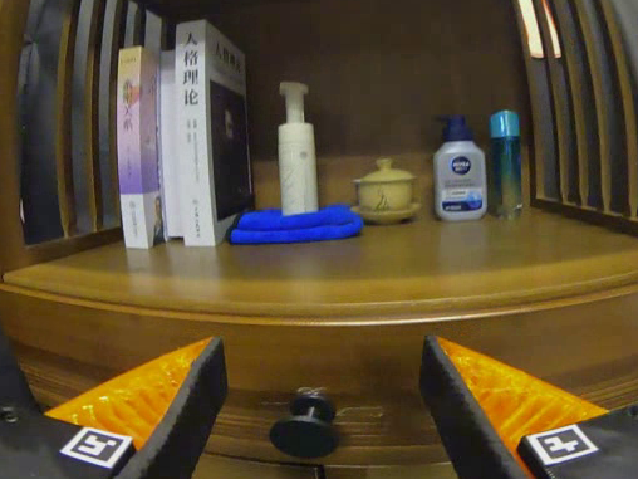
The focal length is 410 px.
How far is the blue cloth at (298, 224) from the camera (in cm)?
42.3
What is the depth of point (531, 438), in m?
0.07
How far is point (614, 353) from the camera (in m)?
0.19
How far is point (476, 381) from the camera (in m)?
0.11
